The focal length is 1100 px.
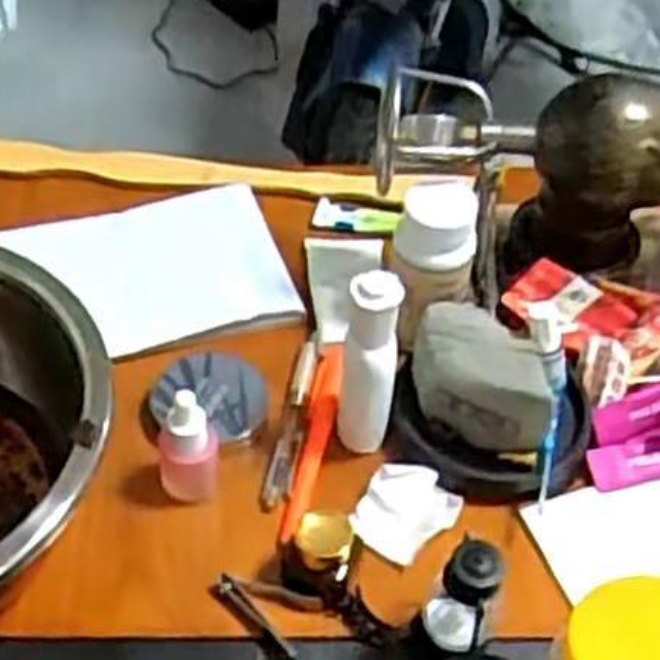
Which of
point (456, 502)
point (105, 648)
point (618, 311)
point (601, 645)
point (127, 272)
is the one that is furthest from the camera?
point (127, 272)

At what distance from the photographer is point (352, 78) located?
1500 millimetres

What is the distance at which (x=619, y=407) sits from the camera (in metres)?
0.679

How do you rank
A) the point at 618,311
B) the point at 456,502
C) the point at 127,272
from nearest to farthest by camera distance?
1. the point at 456,502
2. the point at 618,311
3. the point at 127,272

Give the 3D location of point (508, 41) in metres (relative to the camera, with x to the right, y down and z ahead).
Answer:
(0.304, -0.493, 1.954)

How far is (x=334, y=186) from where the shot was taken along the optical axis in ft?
2.693

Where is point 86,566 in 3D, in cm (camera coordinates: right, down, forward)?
(-13.7, 13.2, 60.4)

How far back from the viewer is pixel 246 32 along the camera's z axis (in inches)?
89.09

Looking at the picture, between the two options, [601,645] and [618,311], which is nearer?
[601,645]

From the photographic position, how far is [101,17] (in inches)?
92.38

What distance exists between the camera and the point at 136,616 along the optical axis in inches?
23.10

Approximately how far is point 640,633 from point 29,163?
0.565 m

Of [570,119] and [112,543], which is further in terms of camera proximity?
[570,119]

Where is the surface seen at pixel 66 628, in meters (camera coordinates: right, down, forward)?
(-0.142, 0.161, 0.579)

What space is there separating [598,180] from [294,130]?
1023mm

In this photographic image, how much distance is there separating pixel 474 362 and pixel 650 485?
0.429 ft

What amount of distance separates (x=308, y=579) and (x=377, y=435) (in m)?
0.099

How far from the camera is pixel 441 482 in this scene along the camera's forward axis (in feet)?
2.119

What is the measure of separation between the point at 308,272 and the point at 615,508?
270 mm

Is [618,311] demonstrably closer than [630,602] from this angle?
No

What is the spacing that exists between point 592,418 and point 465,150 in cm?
17.9

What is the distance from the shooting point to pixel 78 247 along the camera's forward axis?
0.783 metres

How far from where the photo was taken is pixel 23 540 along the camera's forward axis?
508mm
